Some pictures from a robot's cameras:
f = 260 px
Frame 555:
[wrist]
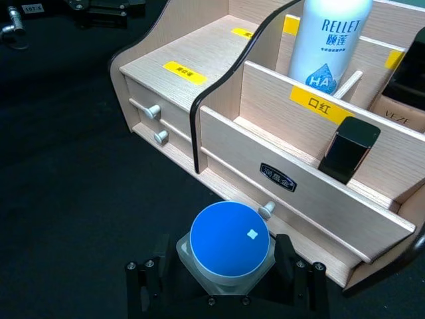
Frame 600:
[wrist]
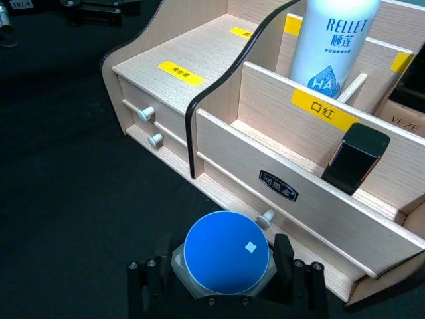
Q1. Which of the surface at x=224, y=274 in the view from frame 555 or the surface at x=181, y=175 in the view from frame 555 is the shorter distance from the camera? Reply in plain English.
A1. Looks like the surface at x=224, y=274 in the view from frame 555.

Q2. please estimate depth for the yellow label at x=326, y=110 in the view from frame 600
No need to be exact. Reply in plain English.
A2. Maybe 185 millimetres.

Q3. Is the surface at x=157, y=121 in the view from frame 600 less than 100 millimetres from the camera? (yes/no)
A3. no

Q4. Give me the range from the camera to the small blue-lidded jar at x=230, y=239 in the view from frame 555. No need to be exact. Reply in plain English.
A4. I'd say 175 millimetres.

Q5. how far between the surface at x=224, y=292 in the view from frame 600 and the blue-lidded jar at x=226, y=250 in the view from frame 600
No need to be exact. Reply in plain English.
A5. About 25 millimetres, straight-line.

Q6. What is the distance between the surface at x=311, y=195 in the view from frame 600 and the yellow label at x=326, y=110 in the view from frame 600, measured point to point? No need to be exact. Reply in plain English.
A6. roughly 64 millimetres

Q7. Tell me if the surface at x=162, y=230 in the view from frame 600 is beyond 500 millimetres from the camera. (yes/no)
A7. no

